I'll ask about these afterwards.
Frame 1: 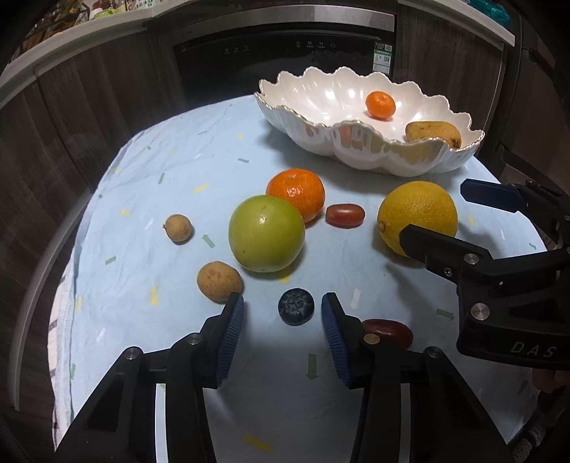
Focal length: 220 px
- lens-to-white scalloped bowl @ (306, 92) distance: 281 mm.
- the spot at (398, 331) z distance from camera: 102 mm.
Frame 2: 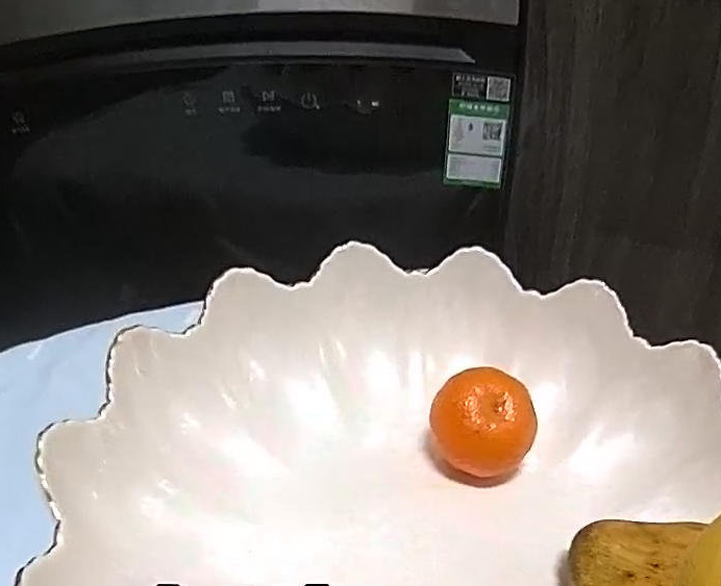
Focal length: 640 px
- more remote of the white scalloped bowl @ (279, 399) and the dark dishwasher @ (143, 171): The dark dishwasher.
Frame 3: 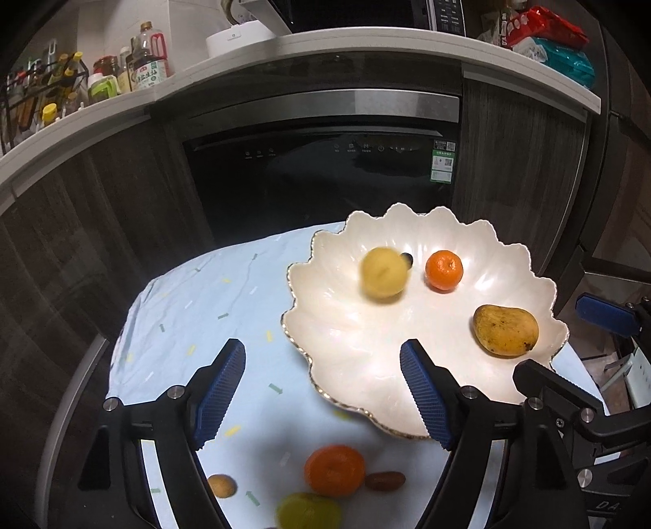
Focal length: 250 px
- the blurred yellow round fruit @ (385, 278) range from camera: 246 mm.
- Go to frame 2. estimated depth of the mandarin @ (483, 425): 259 mm.
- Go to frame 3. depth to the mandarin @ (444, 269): 261 mm.
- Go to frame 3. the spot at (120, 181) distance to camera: 357 mm.
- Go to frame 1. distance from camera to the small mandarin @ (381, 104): 250 mm.
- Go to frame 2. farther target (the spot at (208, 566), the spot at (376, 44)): The spot at (376, 44).
